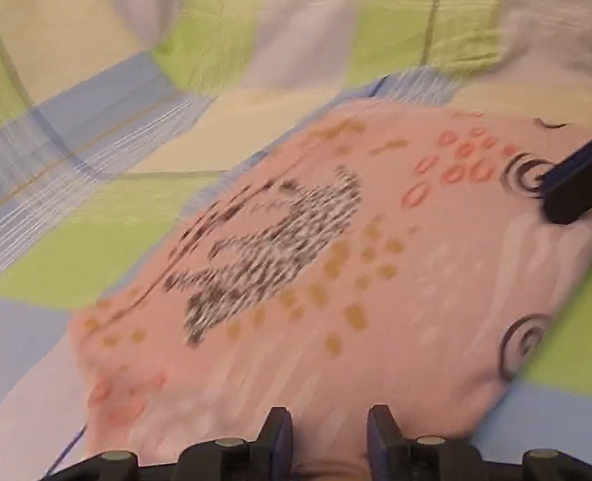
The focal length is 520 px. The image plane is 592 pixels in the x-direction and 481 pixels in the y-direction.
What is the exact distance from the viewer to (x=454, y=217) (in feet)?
0.78

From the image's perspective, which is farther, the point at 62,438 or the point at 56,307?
the point at 56,307

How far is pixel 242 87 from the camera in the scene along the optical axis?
581mm

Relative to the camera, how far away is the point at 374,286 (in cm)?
21.4

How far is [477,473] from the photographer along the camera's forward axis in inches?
3.17

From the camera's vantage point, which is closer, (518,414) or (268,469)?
(268,469)

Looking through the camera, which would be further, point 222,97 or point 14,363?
point 222,97

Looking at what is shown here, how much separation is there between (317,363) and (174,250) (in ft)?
0.42

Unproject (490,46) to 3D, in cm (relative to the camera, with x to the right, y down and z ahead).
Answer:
(18.7, -19.5, 46.0)

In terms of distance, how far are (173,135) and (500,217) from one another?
40.4 cm

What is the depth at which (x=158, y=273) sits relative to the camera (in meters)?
0.27

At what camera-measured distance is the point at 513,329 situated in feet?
0.60

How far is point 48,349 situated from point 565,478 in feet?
0.90

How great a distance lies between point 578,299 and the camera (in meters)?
0.20

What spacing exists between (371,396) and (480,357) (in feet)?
0.14

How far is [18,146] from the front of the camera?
46.6cm

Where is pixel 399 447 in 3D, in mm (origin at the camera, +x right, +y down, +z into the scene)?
(21, 43, 101)
